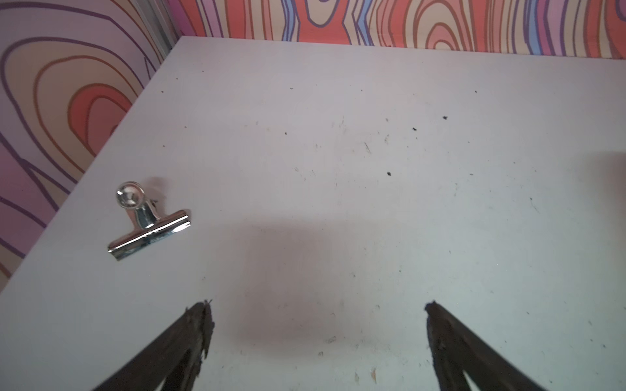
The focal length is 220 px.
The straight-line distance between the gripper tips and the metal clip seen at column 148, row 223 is 18.0 cm.
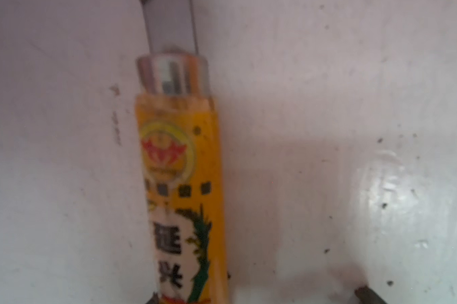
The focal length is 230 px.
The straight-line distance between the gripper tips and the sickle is 5.7 cm.
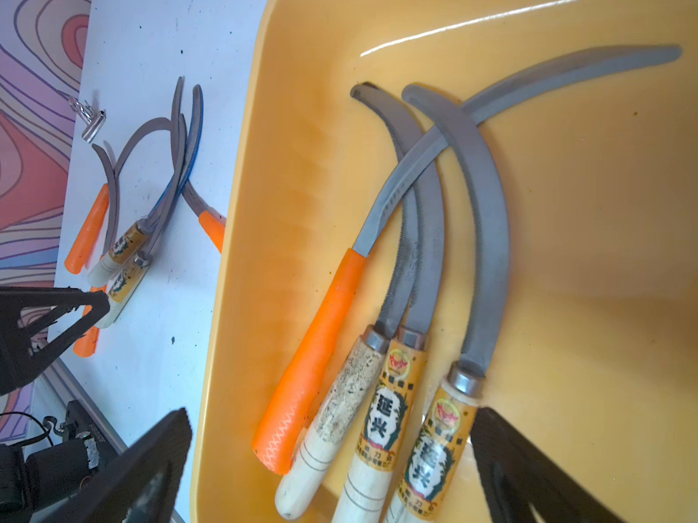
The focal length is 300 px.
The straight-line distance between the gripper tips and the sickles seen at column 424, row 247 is 10.9 cm.
